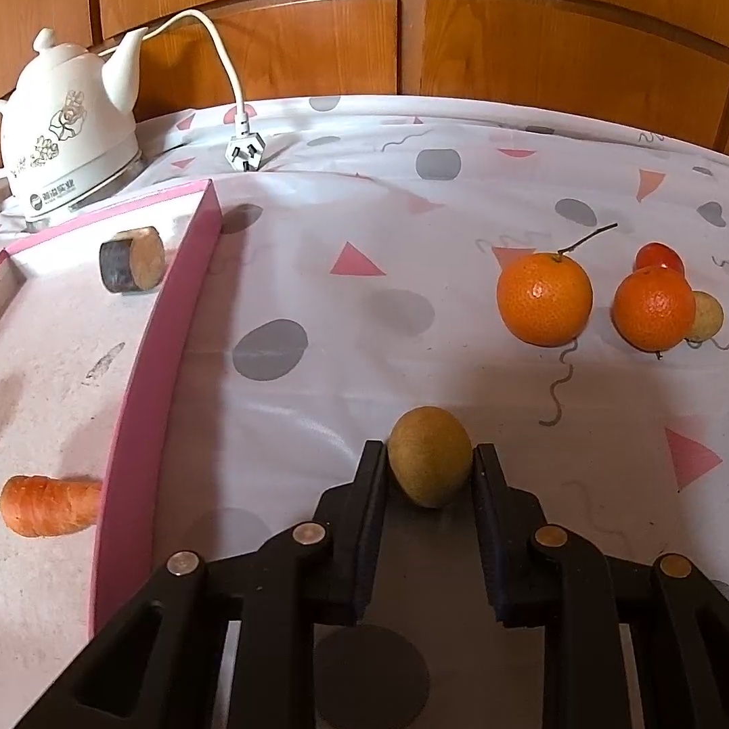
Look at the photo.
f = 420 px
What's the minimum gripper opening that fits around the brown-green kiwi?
About 2.3 cm
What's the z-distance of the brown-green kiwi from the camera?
About 10.4 cm
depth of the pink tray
About 11.8 cm
